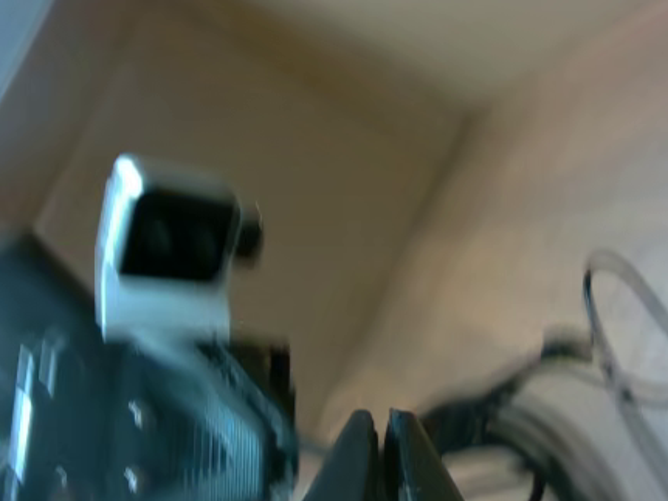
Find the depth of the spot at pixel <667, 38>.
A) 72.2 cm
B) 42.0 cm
B
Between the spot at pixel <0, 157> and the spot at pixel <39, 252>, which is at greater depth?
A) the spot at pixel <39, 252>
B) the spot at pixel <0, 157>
B
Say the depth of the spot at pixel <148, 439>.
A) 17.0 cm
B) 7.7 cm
A
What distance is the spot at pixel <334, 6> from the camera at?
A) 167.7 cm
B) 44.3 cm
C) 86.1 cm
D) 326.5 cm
C
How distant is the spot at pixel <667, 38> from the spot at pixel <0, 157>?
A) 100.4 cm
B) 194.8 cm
A
